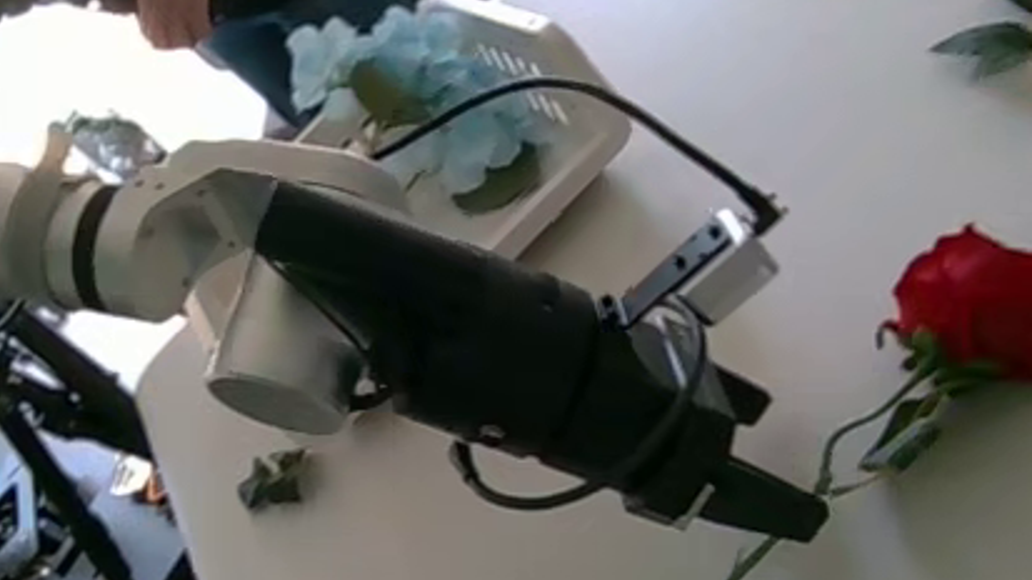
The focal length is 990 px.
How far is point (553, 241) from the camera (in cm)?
77.4
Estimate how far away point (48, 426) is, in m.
1.190
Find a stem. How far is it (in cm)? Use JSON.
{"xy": [825, 486], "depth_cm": 49.0}
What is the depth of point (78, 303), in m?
0.483
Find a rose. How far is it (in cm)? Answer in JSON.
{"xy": [970, 298], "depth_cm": 44.5}
